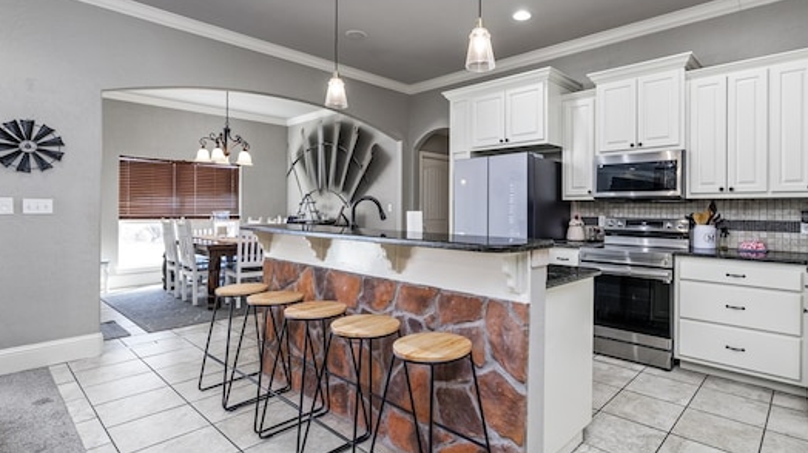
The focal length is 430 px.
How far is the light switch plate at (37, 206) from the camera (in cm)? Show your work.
Opposite edges: (21, 206), (53, 206)
Physical span ≈ 23.9 cm
Span in the image = 53 − 21 = 32 px
Distance from the camera = focal length × physical span / span in the image = 430 × 23.9 / 32 = 321.2 cm
